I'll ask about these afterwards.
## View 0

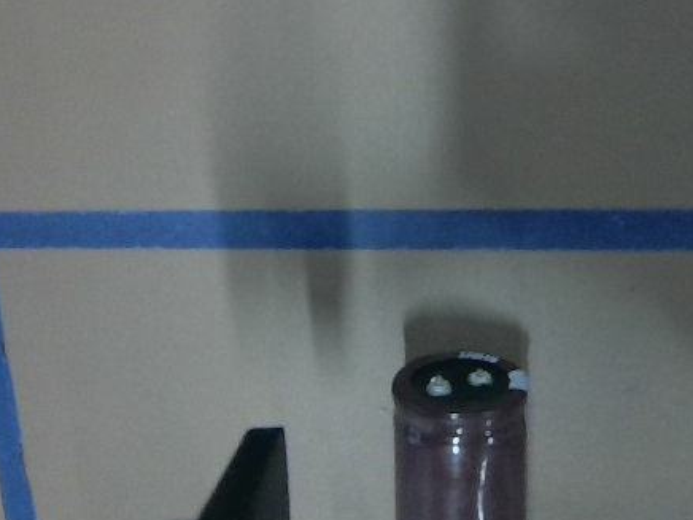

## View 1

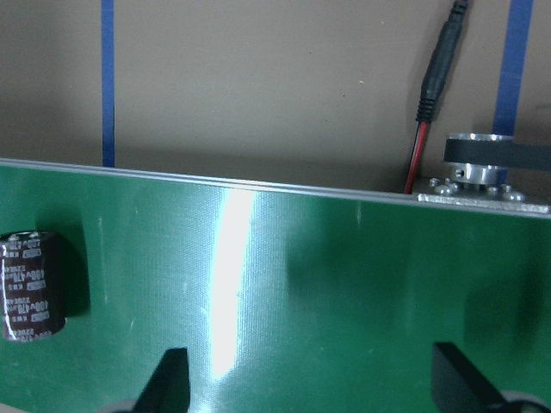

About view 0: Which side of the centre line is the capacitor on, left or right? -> Right.
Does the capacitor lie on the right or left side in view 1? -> Left.
